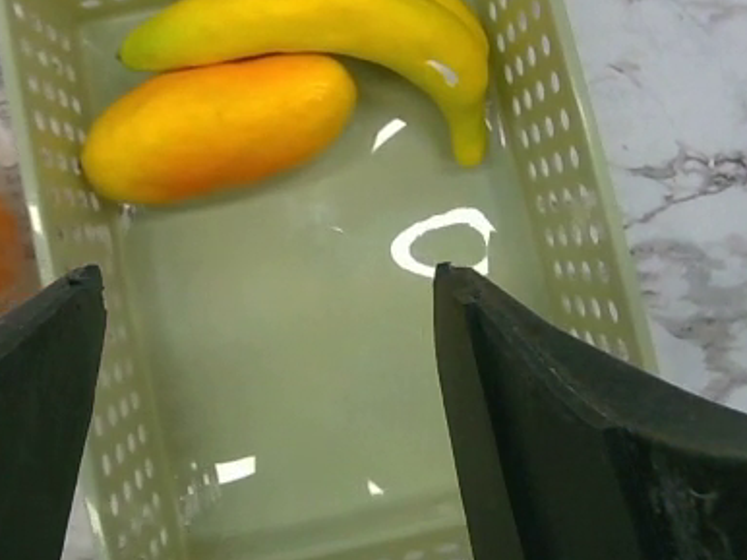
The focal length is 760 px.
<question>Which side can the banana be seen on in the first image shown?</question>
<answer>Left.</answer>
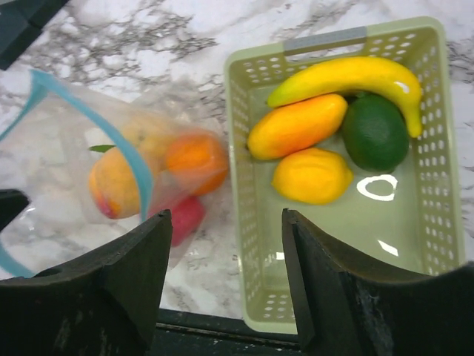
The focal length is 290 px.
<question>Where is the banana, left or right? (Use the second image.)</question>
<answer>Right.</answer>
